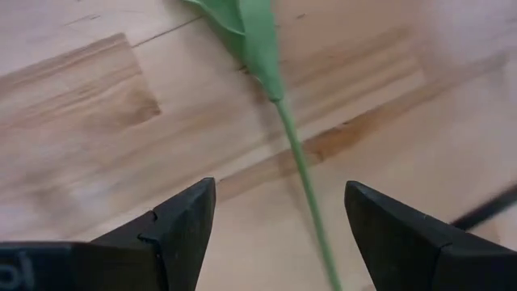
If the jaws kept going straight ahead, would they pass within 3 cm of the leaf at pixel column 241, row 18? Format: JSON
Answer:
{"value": false}
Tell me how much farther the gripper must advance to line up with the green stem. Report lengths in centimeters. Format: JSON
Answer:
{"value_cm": 4.9}
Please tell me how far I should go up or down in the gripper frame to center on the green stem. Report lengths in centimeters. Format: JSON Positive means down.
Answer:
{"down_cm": -2.6}
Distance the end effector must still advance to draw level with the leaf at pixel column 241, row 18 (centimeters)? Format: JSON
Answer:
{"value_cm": 5.2}
